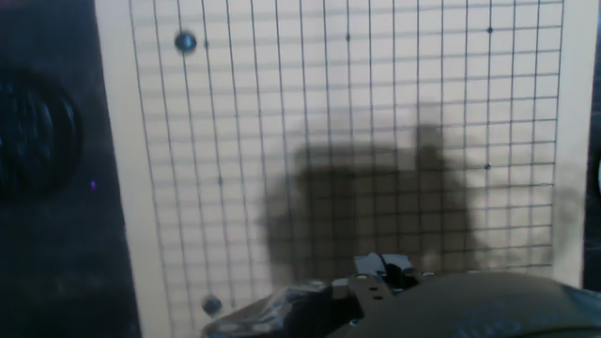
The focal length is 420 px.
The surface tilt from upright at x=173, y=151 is 90°.
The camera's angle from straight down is 11°.
